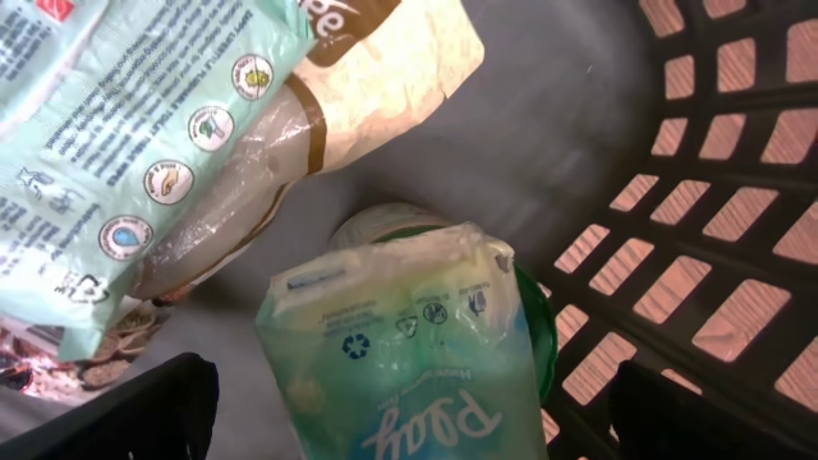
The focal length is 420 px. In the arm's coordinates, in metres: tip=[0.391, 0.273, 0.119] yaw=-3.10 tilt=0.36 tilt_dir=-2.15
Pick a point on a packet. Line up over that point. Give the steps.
Packet: at (146, 78)
Going straight down, the gripper lands at: (405, 377)
Gap right in the image ≈ -0.063 m
Gap up in the image ≈ 0.071 m
Image right, in the arm's axes = (cos(yaw), sin(yaw)) = (cos(-3.10), sin(-3.10)) = (-0.999, -0.042)
Image up, in the arm's axes = (-sin(yaw), cos(yaw)) = (0.042, -0.999)
Move = gap right * image right + gap up * image up = -0.063 * (-0.999, -0.042) + 0.071 * (0.042, -0.999) = (0.066, -0.068) m
New position = tip + move = (0.391, 0.273) + (0.066, -0.068) = (0.457, 0.205) m
Length of the move = sqrt(0.066^2 + (-0.068)^2) = 0.095 m
Lined up already (within 0.02 m)? 0.095 >= 0.02, so no
